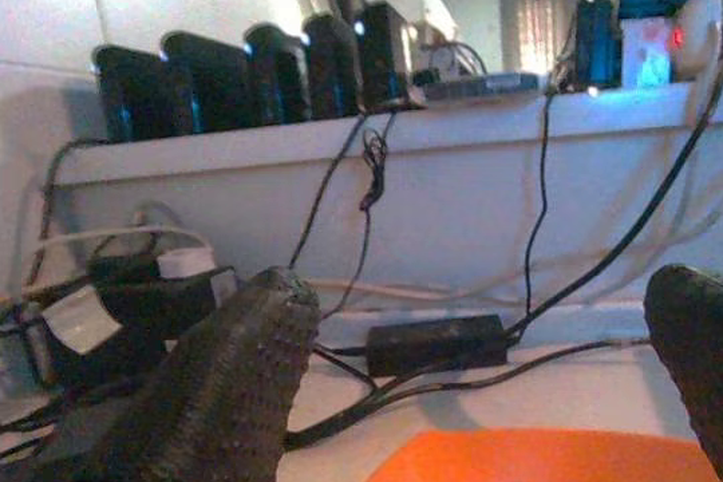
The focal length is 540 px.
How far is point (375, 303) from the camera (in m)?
0.563
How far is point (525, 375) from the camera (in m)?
0.487
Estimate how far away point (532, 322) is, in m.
0.484
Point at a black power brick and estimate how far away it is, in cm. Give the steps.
Location: (471, 342)
Opposite edges: (367, 352), (505, 339)
Size in pixels = √((505 − 367)² + (352 − 339)²) = 139 px
Physical size ≈ 13.1 cm
Depth = focal length × physical size / size in pixels = 540 × 13.1 / 139 = 50.9 cm
